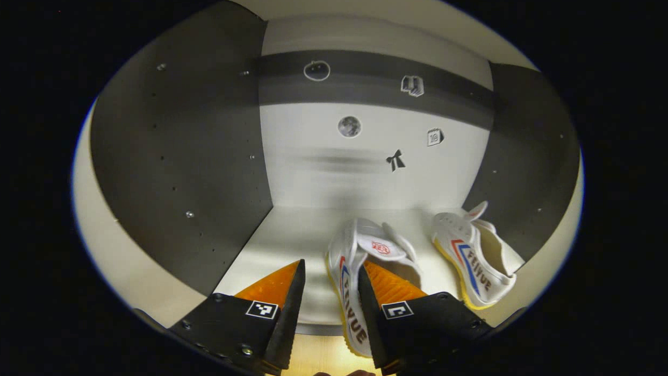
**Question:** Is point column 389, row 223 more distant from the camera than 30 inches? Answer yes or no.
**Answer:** no

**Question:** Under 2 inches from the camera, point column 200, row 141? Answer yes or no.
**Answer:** no

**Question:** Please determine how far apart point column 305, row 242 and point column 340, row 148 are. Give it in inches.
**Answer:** 7.1 inches

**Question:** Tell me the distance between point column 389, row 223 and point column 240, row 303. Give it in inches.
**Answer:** 11.4 inches

